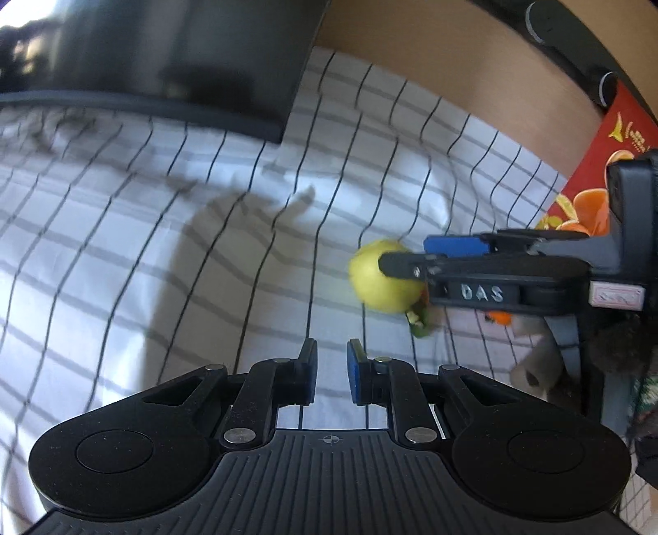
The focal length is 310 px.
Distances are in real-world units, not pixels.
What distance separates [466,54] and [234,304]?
0.38 metres

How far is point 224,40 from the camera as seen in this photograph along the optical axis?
0.17m

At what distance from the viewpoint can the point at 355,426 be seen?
19.1 centimetres

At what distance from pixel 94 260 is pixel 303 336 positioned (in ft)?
0.53

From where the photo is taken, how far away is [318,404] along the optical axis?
0.641 ft

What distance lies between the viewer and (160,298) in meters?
0.17

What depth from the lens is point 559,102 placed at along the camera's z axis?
292mm

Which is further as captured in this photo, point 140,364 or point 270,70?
point 270,70

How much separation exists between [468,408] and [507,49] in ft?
1.35

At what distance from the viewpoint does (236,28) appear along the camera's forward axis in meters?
0.17

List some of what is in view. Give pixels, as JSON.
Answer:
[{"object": "red box", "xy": [591, 166]}]

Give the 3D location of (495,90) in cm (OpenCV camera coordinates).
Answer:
(21.3, -23.3, 30.3)

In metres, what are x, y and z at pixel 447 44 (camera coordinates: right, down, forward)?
(0.139, -0.269, 0.272)

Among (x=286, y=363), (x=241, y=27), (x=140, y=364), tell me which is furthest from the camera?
(x=241, y=27)

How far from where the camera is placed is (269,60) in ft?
0.61

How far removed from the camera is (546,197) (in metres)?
0.39

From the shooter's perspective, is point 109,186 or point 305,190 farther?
point 305,190

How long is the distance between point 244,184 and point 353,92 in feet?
0.56
